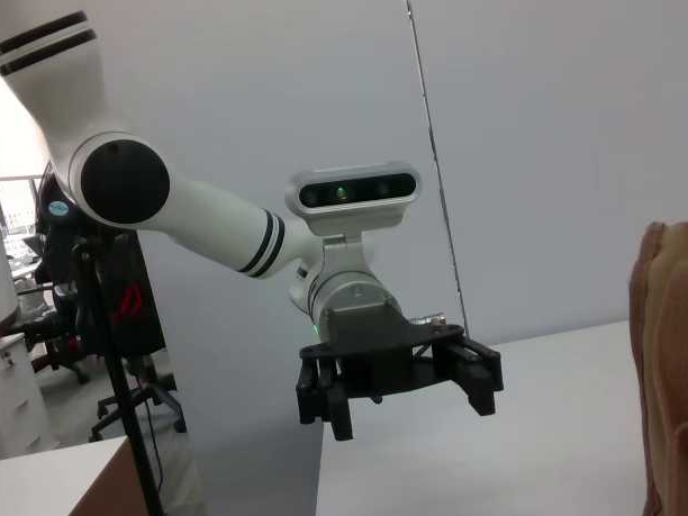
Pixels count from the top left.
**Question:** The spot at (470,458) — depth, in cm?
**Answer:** 59.5 cm

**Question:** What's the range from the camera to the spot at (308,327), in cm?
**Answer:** 89.0 cm

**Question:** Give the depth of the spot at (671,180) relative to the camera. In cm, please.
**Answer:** 84.3 cm

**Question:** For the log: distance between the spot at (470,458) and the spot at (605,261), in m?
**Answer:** 0.385 m

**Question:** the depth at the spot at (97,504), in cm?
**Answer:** 112.4 cm

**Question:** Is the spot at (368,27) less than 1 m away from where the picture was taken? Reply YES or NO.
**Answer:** YES

